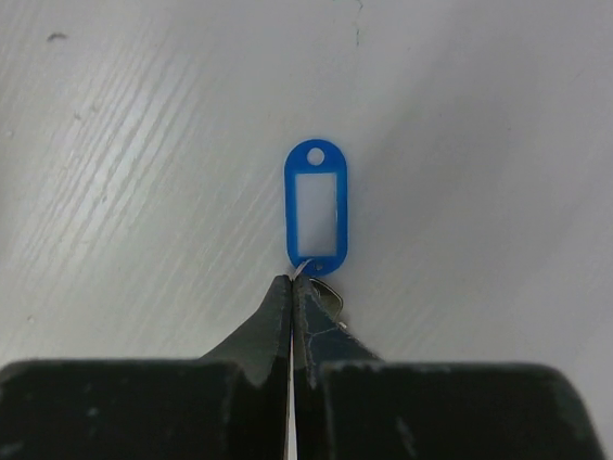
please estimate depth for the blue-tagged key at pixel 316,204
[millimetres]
152 mm.
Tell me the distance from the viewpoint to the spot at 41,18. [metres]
About 0.133 m from the camera.
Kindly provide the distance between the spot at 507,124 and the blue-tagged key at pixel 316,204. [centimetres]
Approximately 7.4 cm.
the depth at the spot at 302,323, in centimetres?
Maybe 9.8 cm.
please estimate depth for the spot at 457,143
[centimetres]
Roughly 15.2 cm.
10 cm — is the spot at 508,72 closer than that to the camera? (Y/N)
N
